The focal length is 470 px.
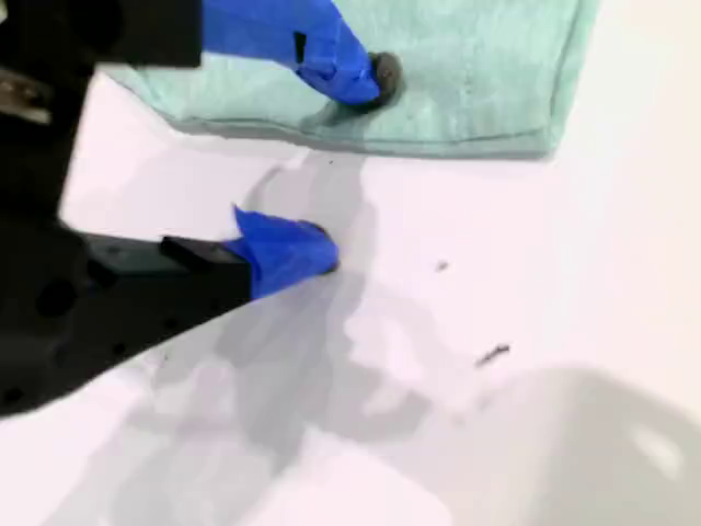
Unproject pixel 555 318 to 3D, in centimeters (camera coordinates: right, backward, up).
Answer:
(4.2, -11.1, -1.7)

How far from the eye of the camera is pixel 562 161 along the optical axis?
11.8 cm

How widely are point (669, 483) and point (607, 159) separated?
7.8 centimetres

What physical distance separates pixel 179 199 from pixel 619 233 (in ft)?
0.440

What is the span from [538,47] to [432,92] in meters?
0.029

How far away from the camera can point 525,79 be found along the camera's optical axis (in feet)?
0.399

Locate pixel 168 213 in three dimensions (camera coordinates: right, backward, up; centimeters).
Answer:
(-7.1, -16.2, 1.5)

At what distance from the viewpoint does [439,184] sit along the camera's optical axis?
128 millimetres

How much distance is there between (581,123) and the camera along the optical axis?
11.8 centimetres

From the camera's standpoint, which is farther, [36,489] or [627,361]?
[36,489]

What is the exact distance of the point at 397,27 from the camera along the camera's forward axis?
0.141 meters

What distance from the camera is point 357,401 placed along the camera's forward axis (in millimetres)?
125

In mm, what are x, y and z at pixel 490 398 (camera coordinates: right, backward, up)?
(27, -113, -38)

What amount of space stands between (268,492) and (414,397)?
50mm

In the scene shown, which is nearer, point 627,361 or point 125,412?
point 627,361

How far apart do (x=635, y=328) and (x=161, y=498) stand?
0.139 metres

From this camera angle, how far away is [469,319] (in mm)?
118

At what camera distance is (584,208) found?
114 mm

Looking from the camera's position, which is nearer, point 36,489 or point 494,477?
point 494,477

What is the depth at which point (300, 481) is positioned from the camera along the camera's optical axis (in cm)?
12.6

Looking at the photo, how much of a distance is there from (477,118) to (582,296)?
0.185 ft
